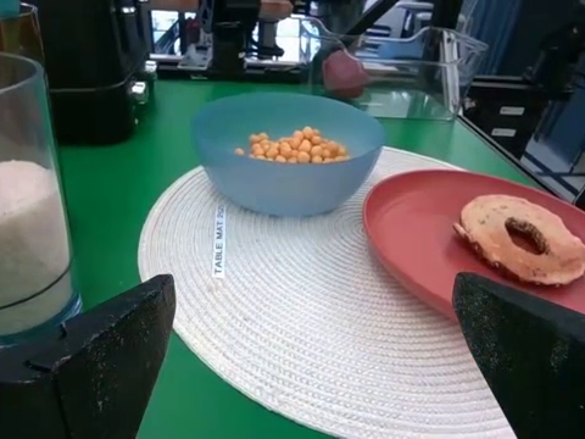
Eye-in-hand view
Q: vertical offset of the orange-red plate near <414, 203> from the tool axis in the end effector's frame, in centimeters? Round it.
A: 5 centimeters down.
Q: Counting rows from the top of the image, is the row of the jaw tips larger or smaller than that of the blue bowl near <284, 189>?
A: Larger.
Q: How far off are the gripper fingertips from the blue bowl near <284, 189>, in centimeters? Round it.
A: Approximately 20 centimeters.
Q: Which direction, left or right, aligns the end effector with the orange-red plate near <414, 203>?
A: Right.
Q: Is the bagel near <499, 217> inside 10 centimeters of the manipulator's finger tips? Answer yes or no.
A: No.
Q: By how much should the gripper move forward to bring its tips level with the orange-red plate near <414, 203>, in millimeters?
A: Approximately 251 millimeters.
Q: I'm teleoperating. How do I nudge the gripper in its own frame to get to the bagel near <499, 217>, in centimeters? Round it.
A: 17 centimeters right, 5 centimeters down and 21 centimeters forward.
